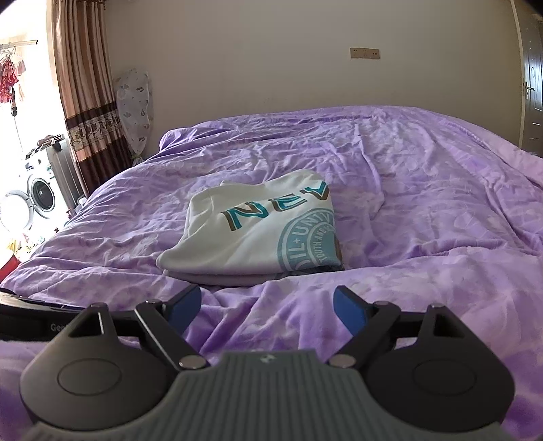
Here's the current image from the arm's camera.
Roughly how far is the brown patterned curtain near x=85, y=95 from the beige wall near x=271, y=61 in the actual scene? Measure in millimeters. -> Estimated: 1453 mm.
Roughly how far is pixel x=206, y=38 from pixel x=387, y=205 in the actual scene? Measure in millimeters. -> Estimated: 2050 mm.
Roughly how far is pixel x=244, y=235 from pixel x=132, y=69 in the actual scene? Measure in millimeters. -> Estimated: 2181 mm.
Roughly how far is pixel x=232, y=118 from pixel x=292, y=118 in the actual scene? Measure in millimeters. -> Estimated: 315 mm.
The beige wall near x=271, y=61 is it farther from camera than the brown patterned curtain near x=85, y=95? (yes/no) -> Yes.
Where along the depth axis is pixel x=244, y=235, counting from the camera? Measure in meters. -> It's 0.380 m away.
